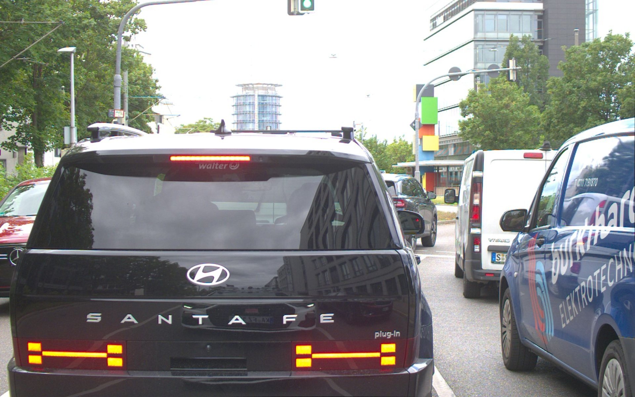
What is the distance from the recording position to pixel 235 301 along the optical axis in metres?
4.30

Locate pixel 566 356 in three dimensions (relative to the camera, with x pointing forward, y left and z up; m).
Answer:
(7.24, -1.60, -1.03)

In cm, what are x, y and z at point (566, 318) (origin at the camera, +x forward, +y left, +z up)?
(710, -157, -77)

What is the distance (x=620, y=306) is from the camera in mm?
5861

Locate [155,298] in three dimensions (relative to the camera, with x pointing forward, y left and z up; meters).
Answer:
(4.34, 0.61, -0.39)

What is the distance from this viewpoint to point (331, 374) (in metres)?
4.37

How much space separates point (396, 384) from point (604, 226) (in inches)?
96.2

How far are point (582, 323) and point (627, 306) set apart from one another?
3.95ft

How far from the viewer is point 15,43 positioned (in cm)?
4236

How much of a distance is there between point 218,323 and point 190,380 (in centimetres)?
26

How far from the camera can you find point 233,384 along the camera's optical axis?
4.32 metres

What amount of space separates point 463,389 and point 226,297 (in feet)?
13.8

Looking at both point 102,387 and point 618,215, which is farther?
point 618,215

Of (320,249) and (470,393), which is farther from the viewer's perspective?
(470,393)

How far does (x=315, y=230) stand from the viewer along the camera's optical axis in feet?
14.4

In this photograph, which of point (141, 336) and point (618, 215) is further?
point (618, 215)

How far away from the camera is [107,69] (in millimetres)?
58818

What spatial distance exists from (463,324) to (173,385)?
8009mm

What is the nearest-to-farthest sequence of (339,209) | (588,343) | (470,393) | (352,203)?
(339,209)
(352,203)
(588,343)
(470,393)

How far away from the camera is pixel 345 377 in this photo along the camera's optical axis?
4.54 meters

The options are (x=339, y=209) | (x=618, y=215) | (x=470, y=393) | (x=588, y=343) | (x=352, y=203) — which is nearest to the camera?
(x=339, y=209)

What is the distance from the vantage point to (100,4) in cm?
4914

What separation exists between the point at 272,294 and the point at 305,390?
390 millimetres
